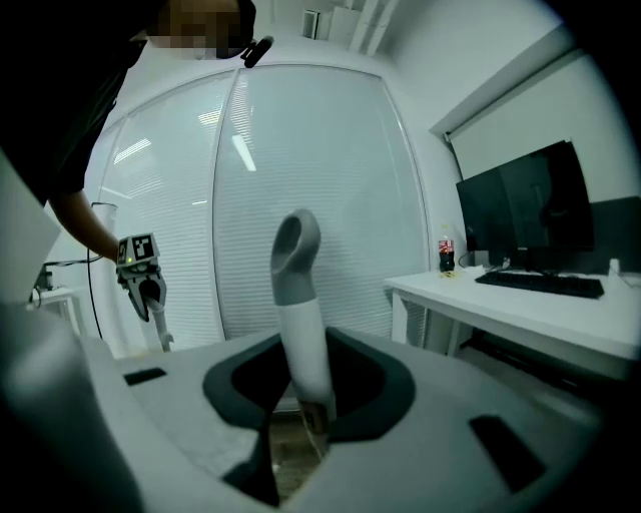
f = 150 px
the point at <357, 206> depth from viewpoint (metres):
0.730
the point at <440, 260> depth estimate (metres):
0.660
depth at the point at <325, 259> (metres):
0.711
the point at <195, 207> distance to camera (metres):
0.619
3D dist the point at <325, 259> to the point at <449, 271> (metres):
0.639
